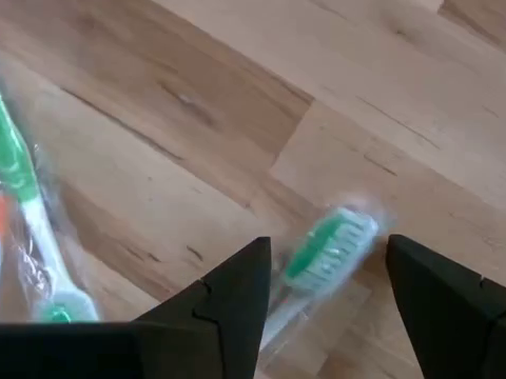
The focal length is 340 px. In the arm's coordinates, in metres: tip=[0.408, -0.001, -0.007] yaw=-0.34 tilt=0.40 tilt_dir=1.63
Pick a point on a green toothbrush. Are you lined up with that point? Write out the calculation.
Green toothbrush: at (315, 256)
Going straight down, the gripper lands at: (334, 248)
Error right in the picture ≈ -0.006 m
Error up in the picture ≈ -0.002 m
Picture right, in the arm's axes = (cos(yaw), sin(yaw)) = (cos(-0.34), sin(-0.34)) = (0.943, -0.333)
Picture up, in the arm's axes = (-sin(yaw), cos(yaw)) = (0.333, 0.943)
Move = error right · picture right + error up · picture up = -0.006 · (0.943, -0.333) + (-0.002) · (0.333, 0.943) = (-0.006, 0.000) m
New position = tip + move = (0.408, -0.001) + (-0.006, 0.000) = (0.402, -0.001) m
Length of the move = √((-0.006)² + 0.000²) = 0.006 m
Lined up (within 0.02 m)? 0.006 < 0.02, so yes
